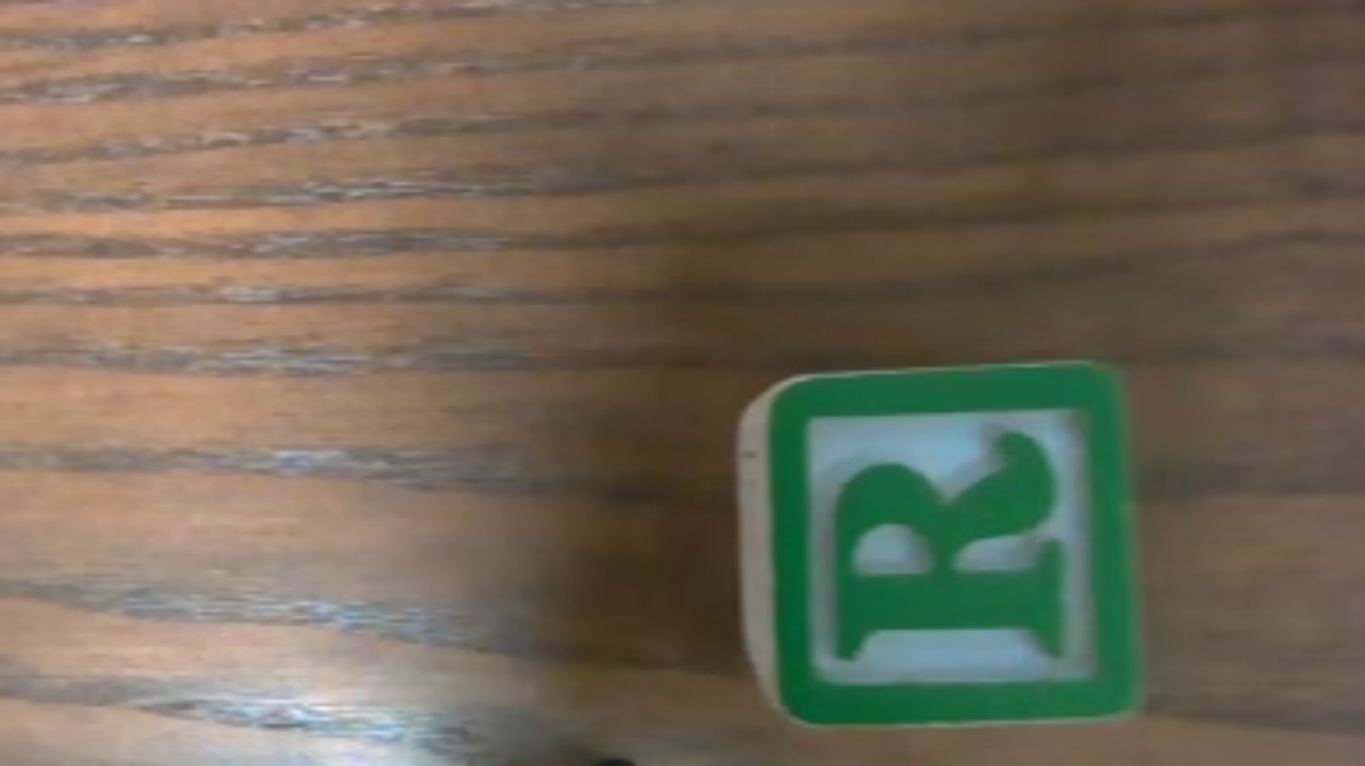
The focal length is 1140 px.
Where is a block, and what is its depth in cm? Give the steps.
Pixel: (939, 599)
Opposite edges: (930, 372), (945, 722)
Size in the image = sqrt((945 - 930)**2 + (722 - 372)**2) = 350 px
Physical size ~ 3.0 cm
Distance = focal length * physical size / size in the image = 1140 * 3.0 / 350 = 9.8 cm
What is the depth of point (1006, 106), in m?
0.13
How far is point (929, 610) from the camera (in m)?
0.10
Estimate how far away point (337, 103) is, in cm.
13.5
